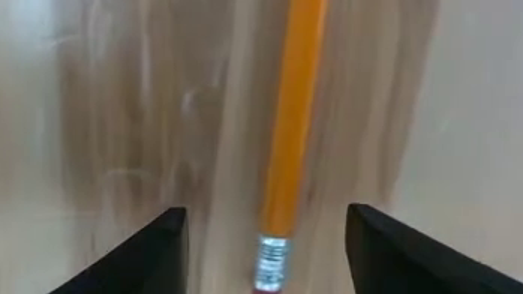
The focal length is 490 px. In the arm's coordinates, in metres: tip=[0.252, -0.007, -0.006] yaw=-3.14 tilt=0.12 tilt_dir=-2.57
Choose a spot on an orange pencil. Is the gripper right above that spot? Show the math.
Orange pencil: at (295, 125)
Going straight down, the gripper lands at: (262, 219)
Error right in the picture ≈ 0.006 m
Error up in the picture ≈ 0.023 m
Picture right, in the arm's axes = (cos(yaw), sin(yaw)) = (cos(-3.14), sin(-3.14)) = (-1.000, -0.002)
Picture up, in the arm's axes = (-sin(yaw), cos(yaw)) = (0.002, -1.000)
Move = error right × picture right + error up × picture up = 0.006 × (-1.000, -0.002) + 0.023 × (0.002, -1.000) = (-0.006, -0.023) m
New position = tip + move = (0.252, -0.007) + (-0.006, -0.023) = (0.246, -0.030) m
Length of the move = √((-0.006)² + (-0.023)²) = 0.024 m
Lined up (within 0.02 m)? 0.024 ≥ 0.02, so no
